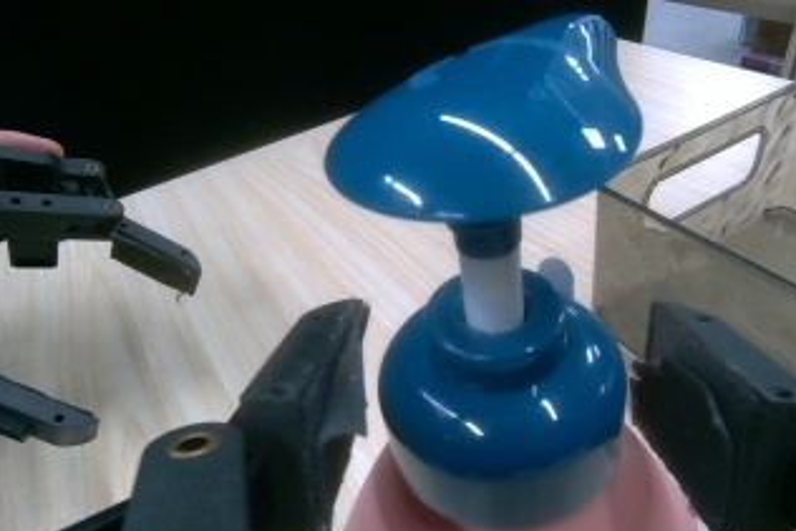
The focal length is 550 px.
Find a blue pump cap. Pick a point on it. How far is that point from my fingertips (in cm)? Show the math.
Where the fingertips would meet: at (495, 333), depth ≈ 11.2 cm
Blue pump cap: at (507, 129), depth ≈ 5.2 cm
Ahead = object depth − fingertip depth = 5.2 − 11.2 = -6.0 cm
Right of the fingertips ≈ -0.4 cm
Down from the fingertips ≈ -2.3 cm
Total distance = √(ahead² + right² + down²) = √((-6.0)² + (-0.4)² + (-2.3)²) = 6.4 cm
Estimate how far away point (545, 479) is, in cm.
7.5
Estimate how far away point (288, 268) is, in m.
0.33
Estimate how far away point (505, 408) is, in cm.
7.4
